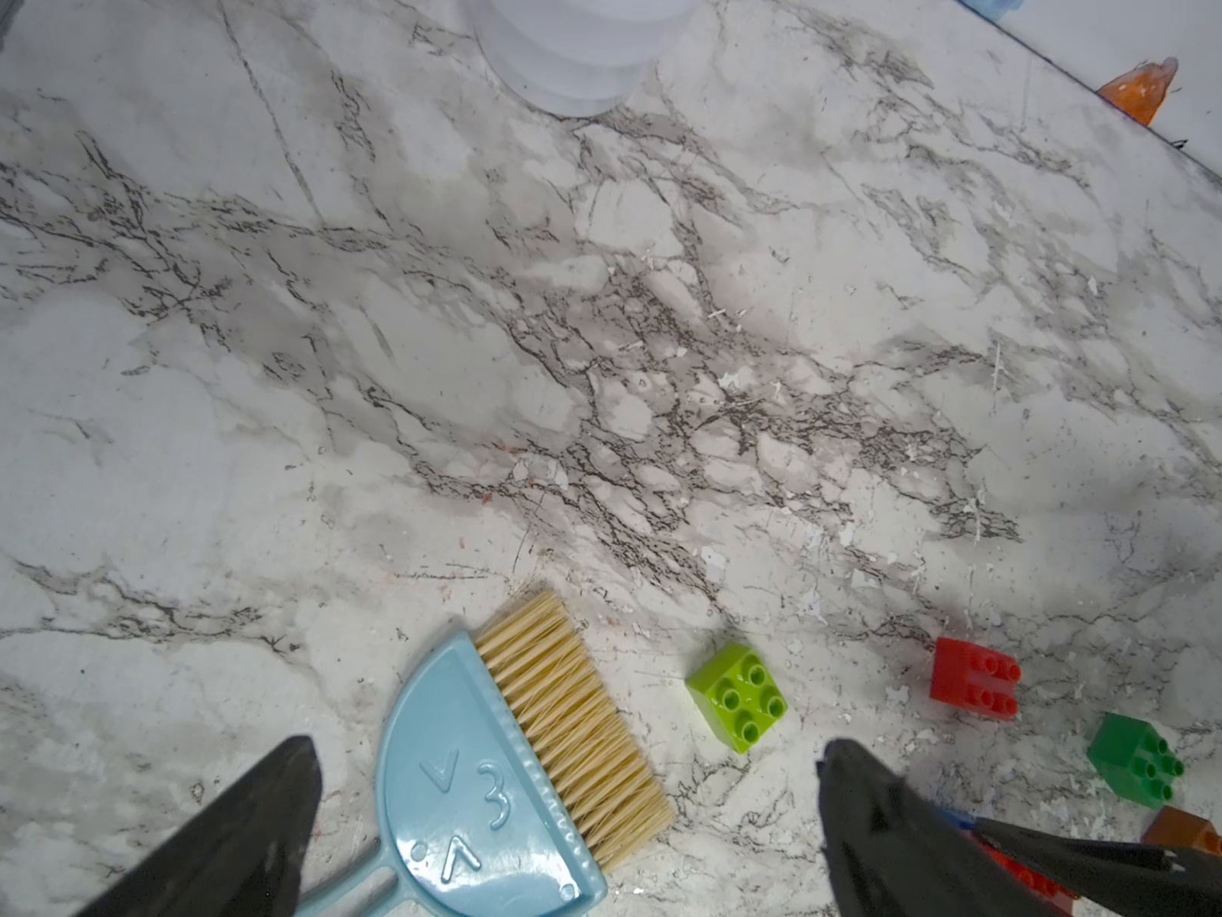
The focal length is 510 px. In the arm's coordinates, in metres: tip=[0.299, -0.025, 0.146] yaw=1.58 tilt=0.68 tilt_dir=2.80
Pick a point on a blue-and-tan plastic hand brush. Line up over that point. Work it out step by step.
Blue-and-tan plastic hand brush: pixel (460, 785)
Where the gripper would land: (482, 646)
Gap right in the picture ≈ -0.007 m
Gap up in the picture ≈ -0.052 m
Picture right, in the arm's axes = (cos(yaw), sin(yaw)) = (cos(1.58), sin(1.58)) = (-0.009, 1.000)
Picture up, in the arm's axes = (-sin(yaw), cos(yaw)) = (-1.000, -0.009)
Move = gap right × picture right + gap up × picture up = -0.007 × (-0.009, 1.000) + (-0.052) × (-1.000, -0.009) = (0.052, -0.007) m
Goal = tip + move = (0.299, -0.025) + (0.052, -0.007) = (0.351, -0.032) m
Distance to move = √(0.052² + (-0.007)²) = 0.052 m
Lined up already (within 0.02 m)? 0.052 ≥ 0.02, so no
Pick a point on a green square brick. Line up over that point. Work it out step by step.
Green square brick: pixel (1133, 759)
Where the gripper would land: (482, 646)
Gap right in the picture ≈ 0.364 m
Gap up in the picture ≈ -0.069 m
Picture right, in the arm's axes = (cos(yaw), sin(yaw)) = (cos(1.58), sin(1.58)) = (-0.009, 1.000)
Picture up, in the arm's axes = (-sin(yaw), cos(yaw)) = (-1.000, -0.009)
Move = gap right × picture right + gap up × picture up = 0.364 × (-0.009, 1.000) + (-0.069) × (-1.000, -0.009) = (0.066, 0.365) m
Goal = tip + move = (0.299, -0.025) + (0.066, 0.365) = (0.365, 0.340) m
Distance to move = √(0.066² + 0.365²) = 0.371 m
Lined up already (within 0.02 m)? 0.371 ≥ 0.02, so no
